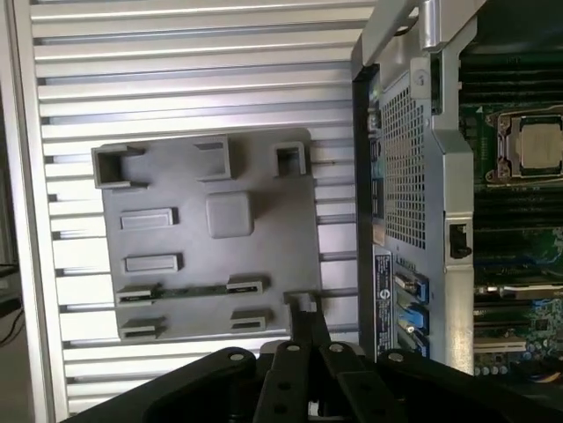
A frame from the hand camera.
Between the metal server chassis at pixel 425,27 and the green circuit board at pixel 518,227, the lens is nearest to the metal server chassis.
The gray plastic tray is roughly 21.5 centimetres across.
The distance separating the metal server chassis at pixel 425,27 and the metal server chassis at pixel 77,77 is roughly 33.8 centimetres.
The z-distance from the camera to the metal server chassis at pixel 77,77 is 35.7 centimetres.
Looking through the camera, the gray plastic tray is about 35.7 centimetres away.
